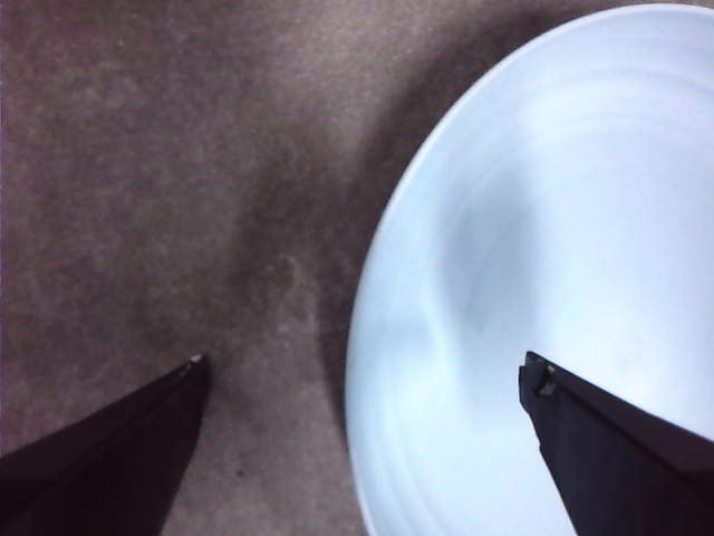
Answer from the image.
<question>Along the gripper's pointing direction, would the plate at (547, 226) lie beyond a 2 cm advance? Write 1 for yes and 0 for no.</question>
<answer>1</answer>
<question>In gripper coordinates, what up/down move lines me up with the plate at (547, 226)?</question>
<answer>2.9 cm up</answer>
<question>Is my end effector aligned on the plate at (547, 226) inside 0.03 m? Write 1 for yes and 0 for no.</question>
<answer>0</answer>
